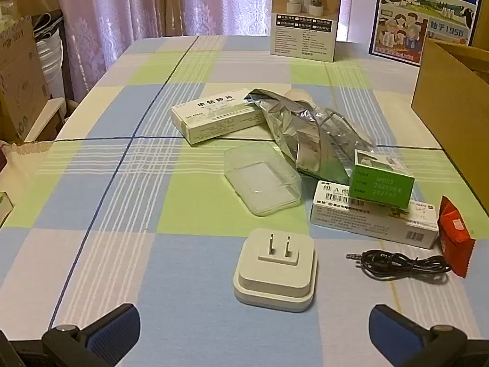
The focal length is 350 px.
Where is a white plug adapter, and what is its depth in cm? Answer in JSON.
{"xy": [275, 273], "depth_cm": 26.5}
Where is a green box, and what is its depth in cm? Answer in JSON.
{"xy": [381, 183], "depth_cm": 29.0}
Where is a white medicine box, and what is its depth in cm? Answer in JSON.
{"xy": [216, 113], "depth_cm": 44.2}
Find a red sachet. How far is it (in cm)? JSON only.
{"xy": [454, 235], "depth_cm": 28.5}
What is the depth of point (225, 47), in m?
0.69
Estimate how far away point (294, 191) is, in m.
0.37
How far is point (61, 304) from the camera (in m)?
0.27
